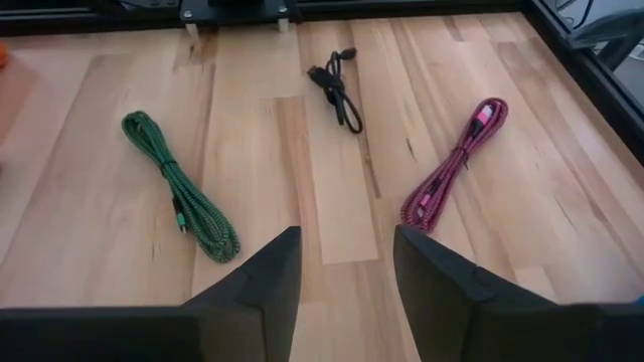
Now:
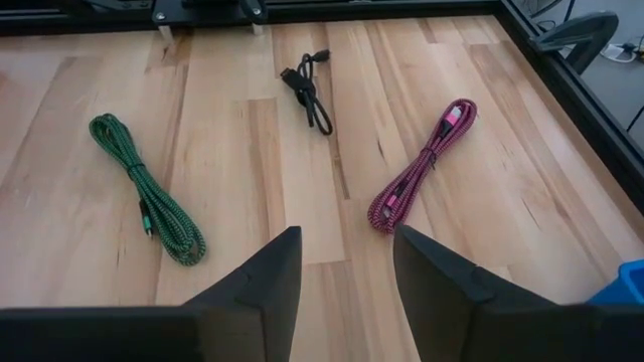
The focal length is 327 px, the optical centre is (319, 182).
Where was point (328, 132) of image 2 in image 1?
[358, 130]
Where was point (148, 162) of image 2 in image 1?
[180, 159]
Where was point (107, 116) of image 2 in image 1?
[138, 113]
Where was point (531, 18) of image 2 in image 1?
[558, 15]
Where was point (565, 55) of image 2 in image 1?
[597, 53]
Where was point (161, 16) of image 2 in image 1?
[188, 14]
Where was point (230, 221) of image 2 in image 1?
[263, 219]
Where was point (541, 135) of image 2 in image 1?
[574, 134]
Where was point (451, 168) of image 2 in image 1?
[482, 167]
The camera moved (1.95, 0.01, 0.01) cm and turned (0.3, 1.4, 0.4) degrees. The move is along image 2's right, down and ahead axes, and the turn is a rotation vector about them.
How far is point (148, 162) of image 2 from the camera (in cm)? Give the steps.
Same point in image 1: (180, 159)
Lens distortion: small
With the camera's turn undone = (180, 159) rotated by (-0.3, -1.4, -0.4) degrees = (170, 161)
Parallax in x = 170 - 148 = 22 px
Pixels from centre = 170 - 319 = -149 px
Depth = (focal length × move right - pixels from centre × move ahead) / parallax = (327 × 1.95 - (-149) × 0.01) / 22 = (637.65 - (-1.49)) / 22 = 639.14 / 22 = 29.1 cm
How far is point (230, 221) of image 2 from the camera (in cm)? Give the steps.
Same point in image 1: (263, 219)
Lens distortion: small
With the camera's turn undone = (263, 219) rotated by (-0.3, -1.4, -0.4) degrees = (255, 221)
Parallax in x = 255 - 230 = 25 px
Pixels from centre = 255 - 319 = -64 px
Depth = (focal length × move right - pixels from centre × move ahead) / parallax = (327 × 1.95 - (-64) × 0.01) / 25 = (637.65 - (-0.64)) / 25 = 638.29 / 25 = 25.5 cm
